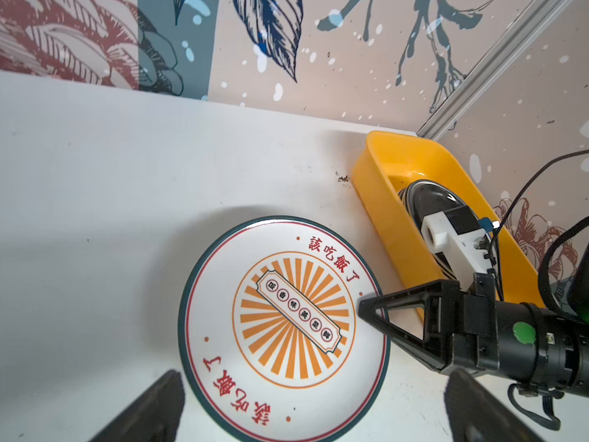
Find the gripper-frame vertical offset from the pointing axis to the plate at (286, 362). Down by 4.2 in
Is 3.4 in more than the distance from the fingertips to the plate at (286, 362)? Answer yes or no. No
